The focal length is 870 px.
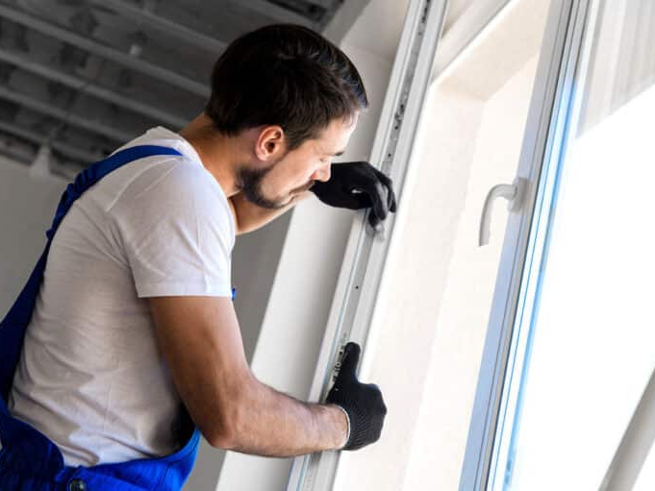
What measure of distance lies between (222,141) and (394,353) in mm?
954

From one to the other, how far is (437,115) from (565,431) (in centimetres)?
158

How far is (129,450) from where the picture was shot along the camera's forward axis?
4.92ft

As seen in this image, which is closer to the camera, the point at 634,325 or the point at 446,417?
the point at 634,325

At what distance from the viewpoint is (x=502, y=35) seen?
249cm

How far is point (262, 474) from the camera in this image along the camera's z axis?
2576mm

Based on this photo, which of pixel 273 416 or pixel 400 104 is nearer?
pixel 273 416

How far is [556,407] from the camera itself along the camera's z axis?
4.64ft

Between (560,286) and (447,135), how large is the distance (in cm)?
130

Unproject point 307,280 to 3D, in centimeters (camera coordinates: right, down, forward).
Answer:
(-6, 11, 278)

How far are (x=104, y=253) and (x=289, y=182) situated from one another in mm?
499

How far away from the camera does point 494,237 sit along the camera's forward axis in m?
3.43

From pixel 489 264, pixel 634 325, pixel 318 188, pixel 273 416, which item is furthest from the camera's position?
pixel 489 264

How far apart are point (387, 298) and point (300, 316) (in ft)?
1.15

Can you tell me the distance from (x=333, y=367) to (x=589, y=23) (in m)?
0.94

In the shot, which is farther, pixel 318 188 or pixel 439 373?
pixel 439 373

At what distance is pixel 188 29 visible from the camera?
3.70m

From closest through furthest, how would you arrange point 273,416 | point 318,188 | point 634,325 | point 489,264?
point 634,325 → point 273,416 → point 318,188 → point 489,264

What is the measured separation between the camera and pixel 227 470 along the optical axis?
2548mm

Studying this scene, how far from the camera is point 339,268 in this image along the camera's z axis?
280cm

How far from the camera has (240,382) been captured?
1.45 m

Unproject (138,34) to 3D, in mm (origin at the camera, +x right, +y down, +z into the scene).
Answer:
(-854, -954, 3920)

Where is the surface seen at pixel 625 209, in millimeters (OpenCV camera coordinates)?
(468, -56, 1372)
